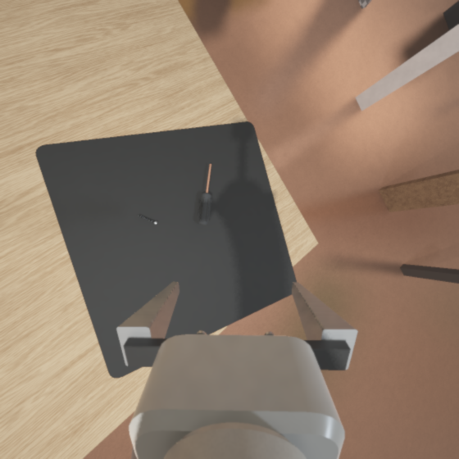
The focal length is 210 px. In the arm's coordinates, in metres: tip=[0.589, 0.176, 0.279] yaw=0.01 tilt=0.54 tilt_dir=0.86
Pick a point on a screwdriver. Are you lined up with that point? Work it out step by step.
Screwdriver: pixel (205, 204)
Going straight down, the gripper lands at: (189, 259)
Gap right in the picture ≈ 0.026 m
Gap up in the picture ≈ 0.103 m
Picture right, in the arm's axes = (cos(yaw), sin(yaw)) = (cos(0.01), sin(0.01)) = (1.000, 0.010)
Picture up, in the arm's axes = (-sin(yaw), cos(yaw)) = (-0.010, 1.000)
Move = gap right × picture right + gap up × picture up = 0.026 × (1.000, 0.010) + 0.103 × (-0.010, 1.000) = (0.025, 0.103) m
New position = tip + move = (0.589, 0.176) + (0.025, 0.103) = (0.614, 0.279) m
Length of the move = √(0.025² + 0.103²) = 0.106 m
Lined up (within 0.02 m)? 0.106 ≥ 0.02, so no
